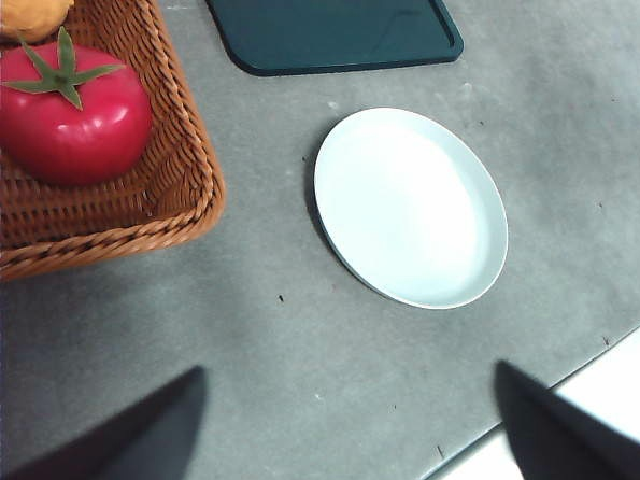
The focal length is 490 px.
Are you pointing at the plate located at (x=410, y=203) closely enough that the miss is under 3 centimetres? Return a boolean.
false
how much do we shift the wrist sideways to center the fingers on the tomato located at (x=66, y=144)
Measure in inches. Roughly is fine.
left 6 inches
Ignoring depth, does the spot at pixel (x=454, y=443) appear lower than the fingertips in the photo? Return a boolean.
true
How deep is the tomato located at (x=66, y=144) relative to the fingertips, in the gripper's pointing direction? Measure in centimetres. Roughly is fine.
15 centimetres
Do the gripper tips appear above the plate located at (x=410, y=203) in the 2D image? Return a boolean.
false
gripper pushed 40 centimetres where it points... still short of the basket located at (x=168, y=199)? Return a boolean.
false
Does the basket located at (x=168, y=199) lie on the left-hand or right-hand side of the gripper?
left
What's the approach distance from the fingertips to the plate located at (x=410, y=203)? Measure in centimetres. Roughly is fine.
31 centimetres
